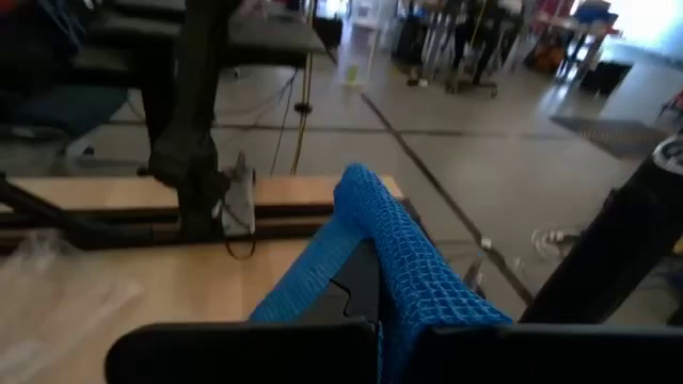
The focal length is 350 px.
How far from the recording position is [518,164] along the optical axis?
2816 millimetres

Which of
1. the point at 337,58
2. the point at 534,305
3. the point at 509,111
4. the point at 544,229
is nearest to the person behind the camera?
the point at 534,305

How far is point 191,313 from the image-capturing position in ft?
1.435

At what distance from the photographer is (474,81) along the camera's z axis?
4.327 meters

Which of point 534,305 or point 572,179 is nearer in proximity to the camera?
point 534,305

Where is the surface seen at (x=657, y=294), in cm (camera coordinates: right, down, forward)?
(160.2, 51.9, 174.6)

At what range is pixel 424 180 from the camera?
2391mm

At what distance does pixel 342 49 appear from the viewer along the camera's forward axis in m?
4.466

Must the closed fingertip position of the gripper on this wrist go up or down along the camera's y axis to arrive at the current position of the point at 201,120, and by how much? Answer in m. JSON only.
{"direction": "up", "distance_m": 0.116}

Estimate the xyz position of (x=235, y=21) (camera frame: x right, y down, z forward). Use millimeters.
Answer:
(-279, -439, 877)

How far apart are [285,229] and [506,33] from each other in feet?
14.694

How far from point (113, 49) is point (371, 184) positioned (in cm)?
88.7

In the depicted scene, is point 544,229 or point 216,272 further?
point 544,229

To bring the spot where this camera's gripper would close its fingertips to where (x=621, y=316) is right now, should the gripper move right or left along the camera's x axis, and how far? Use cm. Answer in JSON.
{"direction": "right", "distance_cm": 128.6}

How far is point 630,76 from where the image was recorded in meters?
4.346

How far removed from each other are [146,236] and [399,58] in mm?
4755

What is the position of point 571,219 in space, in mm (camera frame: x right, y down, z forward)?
(1501, 170, 2263)

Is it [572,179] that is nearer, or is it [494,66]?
[572,179]

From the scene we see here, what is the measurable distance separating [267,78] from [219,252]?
3.251 m

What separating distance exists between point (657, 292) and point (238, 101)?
3055mm

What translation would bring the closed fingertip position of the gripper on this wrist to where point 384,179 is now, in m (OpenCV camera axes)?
(0.080, -0.049, 0.666)

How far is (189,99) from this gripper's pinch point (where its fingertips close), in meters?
0.415

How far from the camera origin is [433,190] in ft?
7.565

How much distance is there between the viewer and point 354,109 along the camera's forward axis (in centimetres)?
324.3

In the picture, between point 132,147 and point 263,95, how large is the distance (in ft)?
4.394

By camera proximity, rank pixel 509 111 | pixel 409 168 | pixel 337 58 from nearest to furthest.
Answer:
pixel 409 168
pixel 509 111
pixel 337 58

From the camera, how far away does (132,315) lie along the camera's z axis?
0.423m
